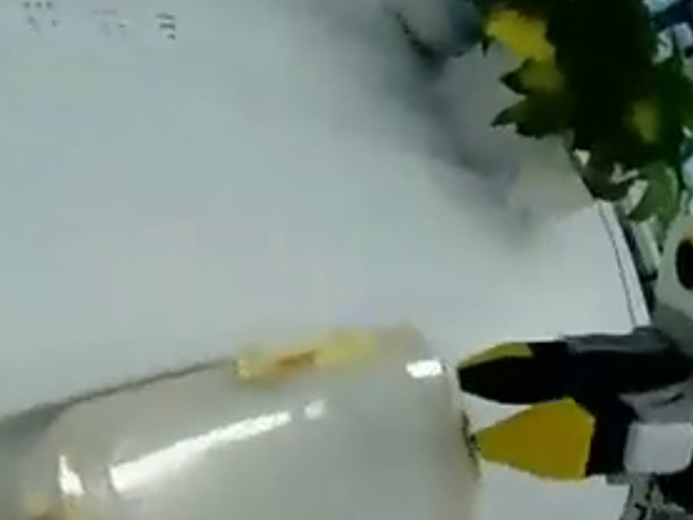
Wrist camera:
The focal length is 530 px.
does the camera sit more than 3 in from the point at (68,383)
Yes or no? yes
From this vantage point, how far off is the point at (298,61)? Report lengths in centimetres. 40.5 cm
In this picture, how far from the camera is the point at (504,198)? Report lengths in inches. 25.1 in
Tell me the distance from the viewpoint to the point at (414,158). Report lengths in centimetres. 47.9 cm
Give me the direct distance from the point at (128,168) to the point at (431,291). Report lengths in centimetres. 24.7 cm
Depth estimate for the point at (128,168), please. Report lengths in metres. 0.239 m
